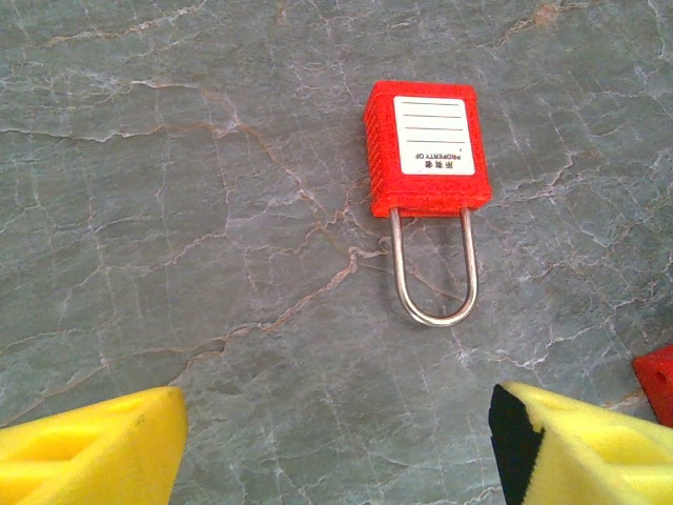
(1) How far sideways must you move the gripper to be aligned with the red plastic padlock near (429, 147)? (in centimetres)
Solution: Right: 3.1 cm
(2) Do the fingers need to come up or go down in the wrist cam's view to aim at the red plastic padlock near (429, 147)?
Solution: Up
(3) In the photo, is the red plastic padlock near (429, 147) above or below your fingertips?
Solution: Above
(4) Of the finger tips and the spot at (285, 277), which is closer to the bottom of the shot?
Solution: The finger tips
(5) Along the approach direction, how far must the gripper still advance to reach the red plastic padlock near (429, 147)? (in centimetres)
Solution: 7.5 cm
